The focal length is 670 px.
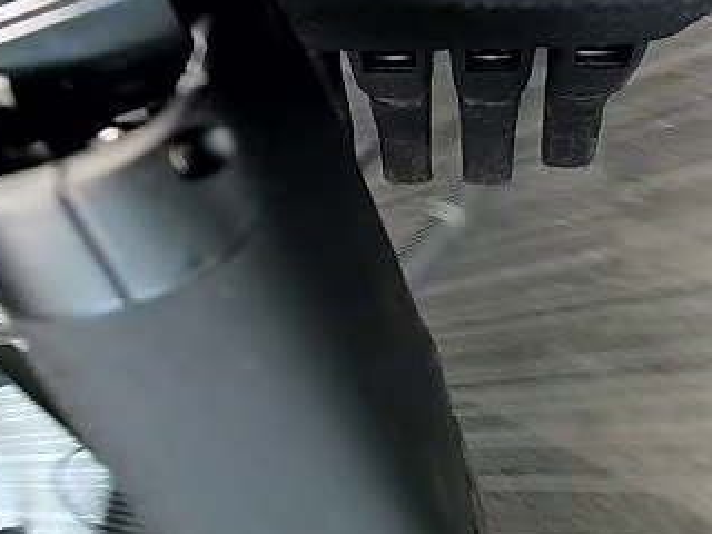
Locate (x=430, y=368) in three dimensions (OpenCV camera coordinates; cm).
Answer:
(0.7, 1.0, 6.8)

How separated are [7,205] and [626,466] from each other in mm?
674

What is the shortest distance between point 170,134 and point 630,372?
2.132 feet

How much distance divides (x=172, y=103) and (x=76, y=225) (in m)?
0.01

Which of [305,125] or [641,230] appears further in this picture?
[641,230]

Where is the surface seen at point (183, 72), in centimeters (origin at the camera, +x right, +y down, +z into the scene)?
(-1.3, -1.5, 5.3)

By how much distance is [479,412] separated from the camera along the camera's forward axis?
738 mm

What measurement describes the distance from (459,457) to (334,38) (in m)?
0.06

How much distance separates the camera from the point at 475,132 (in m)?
0.15

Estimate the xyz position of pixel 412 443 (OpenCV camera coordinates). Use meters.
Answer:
(0.005, 0.017, 0.064)

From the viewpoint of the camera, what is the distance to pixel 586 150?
0.16 m

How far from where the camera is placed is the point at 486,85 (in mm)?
131

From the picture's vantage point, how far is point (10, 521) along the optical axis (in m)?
1.45

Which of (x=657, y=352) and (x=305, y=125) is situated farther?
(x=657, y=352)

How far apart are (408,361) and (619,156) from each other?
0.63 metres

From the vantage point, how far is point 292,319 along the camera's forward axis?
2.11 inches

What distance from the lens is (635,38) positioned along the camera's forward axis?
0.339 feet

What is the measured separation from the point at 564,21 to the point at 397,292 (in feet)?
0.18

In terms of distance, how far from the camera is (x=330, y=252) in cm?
5.6

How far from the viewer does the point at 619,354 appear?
2.073 ft

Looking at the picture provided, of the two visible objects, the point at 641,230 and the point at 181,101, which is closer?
the point at 181,101
